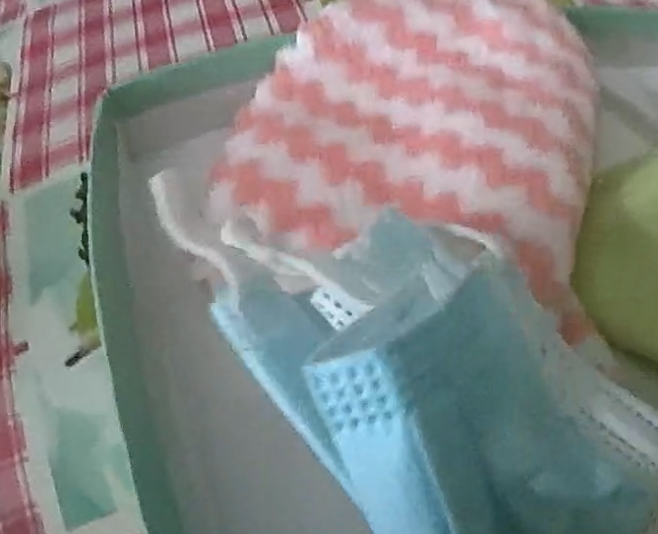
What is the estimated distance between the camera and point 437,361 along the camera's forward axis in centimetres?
9.3

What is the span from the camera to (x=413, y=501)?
0.088m

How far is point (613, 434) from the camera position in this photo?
0.317 feet

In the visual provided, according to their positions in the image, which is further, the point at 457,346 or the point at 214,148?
the point at 214,148

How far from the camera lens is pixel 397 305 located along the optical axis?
0.314 feet

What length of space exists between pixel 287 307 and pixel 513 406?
4.7 centimetres

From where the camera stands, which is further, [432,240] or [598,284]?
[598,284]

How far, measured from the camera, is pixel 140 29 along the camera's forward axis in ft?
0.778

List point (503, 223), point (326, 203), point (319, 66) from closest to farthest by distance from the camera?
1. point (503, 223)
2. point (326, 203)
3. point (319, 66)

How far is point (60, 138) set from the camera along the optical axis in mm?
206

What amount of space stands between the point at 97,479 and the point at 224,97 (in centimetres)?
11.7

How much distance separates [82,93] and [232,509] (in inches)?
6.73

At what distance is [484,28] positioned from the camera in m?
0.178

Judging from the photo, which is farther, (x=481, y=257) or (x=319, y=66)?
(x=319, y=66)

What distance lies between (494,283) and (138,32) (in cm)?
20.4

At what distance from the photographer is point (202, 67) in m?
0.177

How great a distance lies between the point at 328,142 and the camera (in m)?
0.165

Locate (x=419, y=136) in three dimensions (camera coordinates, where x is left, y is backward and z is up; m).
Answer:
(-0.022, -0.158, 0.035)

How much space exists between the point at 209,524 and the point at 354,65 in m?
0.134

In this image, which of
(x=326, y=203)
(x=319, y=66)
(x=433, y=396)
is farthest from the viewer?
(x=319, y=66)

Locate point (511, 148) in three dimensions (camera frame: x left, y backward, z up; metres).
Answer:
(-0.043, -0.144, 0.031)

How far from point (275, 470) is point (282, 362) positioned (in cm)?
3.7

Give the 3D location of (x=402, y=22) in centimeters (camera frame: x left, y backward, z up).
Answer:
(-1.9, -17.9, 7.8)
